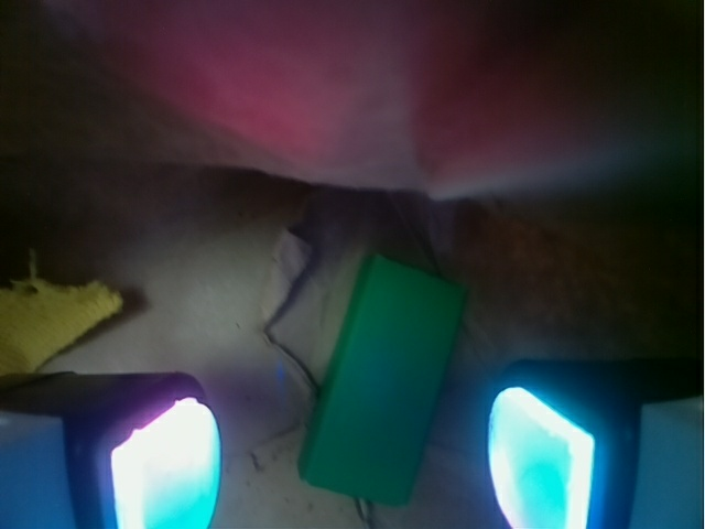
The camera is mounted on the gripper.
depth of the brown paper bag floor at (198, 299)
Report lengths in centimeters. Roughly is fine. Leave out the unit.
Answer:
11
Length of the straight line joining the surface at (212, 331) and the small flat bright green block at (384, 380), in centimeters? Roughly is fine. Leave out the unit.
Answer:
5
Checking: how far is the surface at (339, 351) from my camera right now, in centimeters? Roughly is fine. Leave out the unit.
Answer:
10
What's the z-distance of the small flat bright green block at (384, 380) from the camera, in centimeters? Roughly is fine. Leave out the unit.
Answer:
10
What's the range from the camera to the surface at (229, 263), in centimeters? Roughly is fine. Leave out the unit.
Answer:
11
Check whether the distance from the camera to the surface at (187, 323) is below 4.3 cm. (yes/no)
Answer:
No
